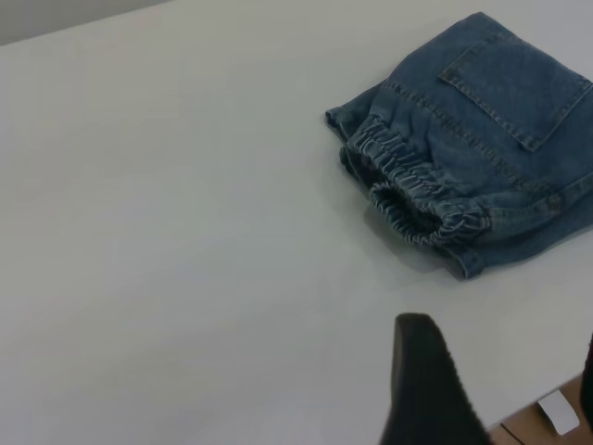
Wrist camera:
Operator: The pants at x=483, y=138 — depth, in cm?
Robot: ~53.8 centimeters
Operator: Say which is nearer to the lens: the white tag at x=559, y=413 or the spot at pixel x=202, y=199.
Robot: The spot at pixel x=202, y=199
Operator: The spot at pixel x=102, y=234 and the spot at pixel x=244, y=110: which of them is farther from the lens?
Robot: The spot at pixel x=244, y=110
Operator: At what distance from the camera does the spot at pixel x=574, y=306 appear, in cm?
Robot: ~50.5 centimeters
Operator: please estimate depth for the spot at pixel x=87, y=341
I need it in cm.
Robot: ~46.9 centimeters
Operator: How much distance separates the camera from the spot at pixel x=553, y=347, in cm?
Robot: ~48.3 centimeters
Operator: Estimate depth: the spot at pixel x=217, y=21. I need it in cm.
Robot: ~67.7 centimeters
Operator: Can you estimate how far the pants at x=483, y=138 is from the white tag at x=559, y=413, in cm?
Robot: ~69.2 centimeters
